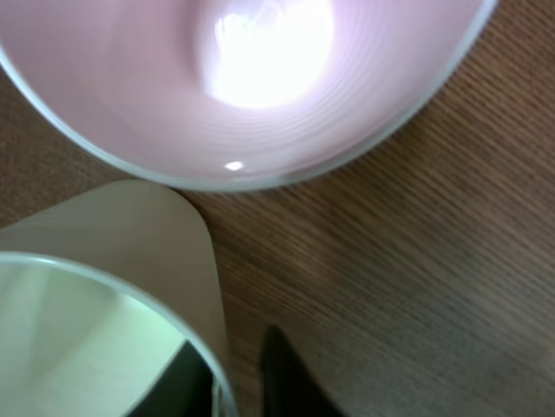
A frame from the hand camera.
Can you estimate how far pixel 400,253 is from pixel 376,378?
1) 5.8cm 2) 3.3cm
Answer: 1)
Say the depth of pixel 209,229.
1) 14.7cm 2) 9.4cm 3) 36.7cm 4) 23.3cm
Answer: 1)
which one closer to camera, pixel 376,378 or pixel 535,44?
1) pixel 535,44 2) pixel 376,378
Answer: 1)
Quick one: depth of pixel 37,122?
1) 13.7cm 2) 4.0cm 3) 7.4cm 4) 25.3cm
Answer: 1)
